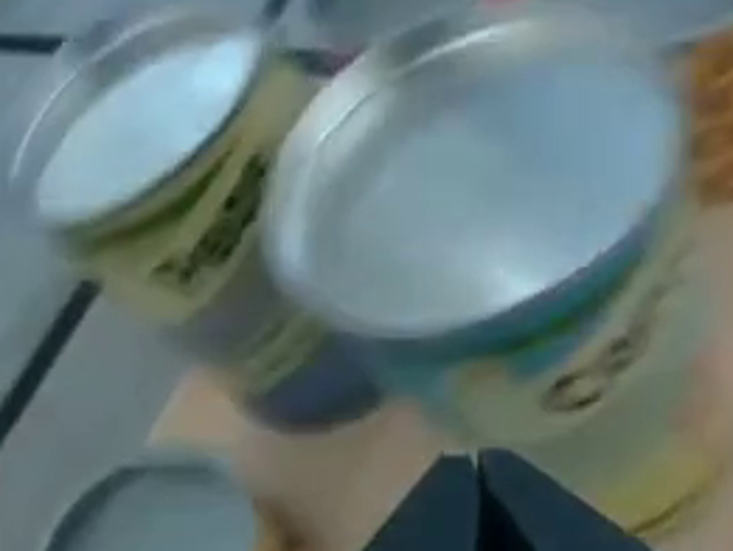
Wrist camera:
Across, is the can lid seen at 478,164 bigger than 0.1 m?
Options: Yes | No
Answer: No
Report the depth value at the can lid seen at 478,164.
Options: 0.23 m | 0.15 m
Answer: 0.15 m
